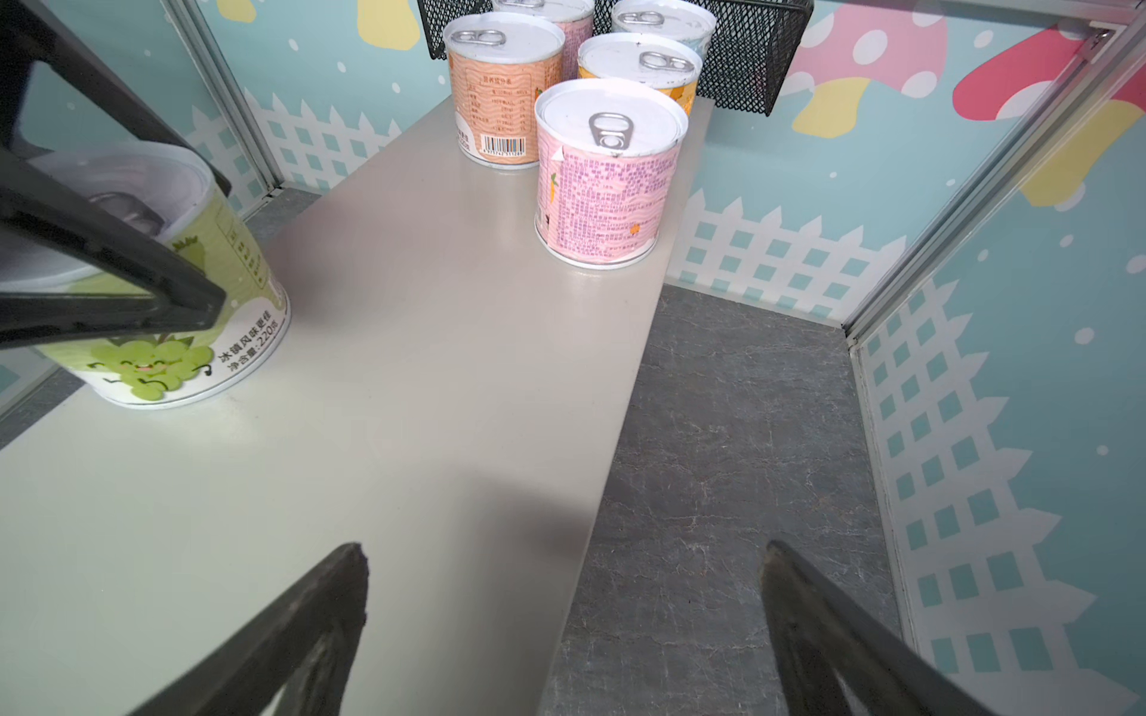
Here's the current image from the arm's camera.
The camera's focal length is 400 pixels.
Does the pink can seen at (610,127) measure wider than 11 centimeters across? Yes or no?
No
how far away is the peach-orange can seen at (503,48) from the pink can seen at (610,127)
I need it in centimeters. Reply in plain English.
10.5 centimeters
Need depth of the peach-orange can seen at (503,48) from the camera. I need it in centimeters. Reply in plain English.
Depth: 24.1 centimeters.
